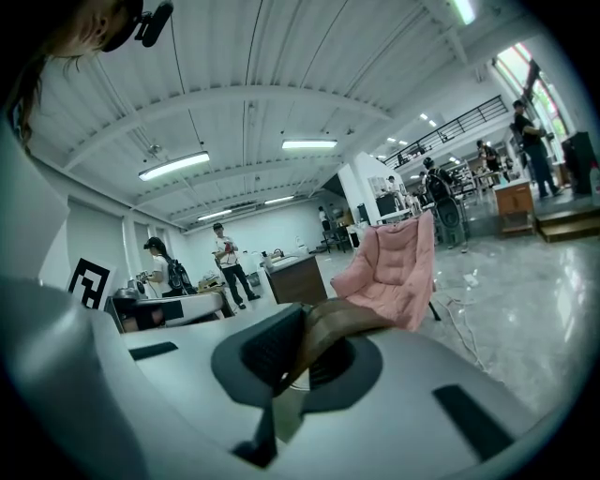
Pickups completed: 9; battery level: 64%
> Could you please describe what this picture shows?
A fisheye view of a large indoor workspace with a pink armchair, several people, desks and long ceiling lights.
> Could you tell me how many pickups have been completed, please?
9 pickups have been completed.
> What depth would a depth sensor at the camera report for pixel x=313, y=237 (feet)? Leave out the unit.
16.0
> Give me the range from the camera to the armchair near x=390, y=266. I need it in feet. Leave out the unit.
3.3
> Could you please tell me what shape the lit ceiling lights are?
Long and narrow rectangles.
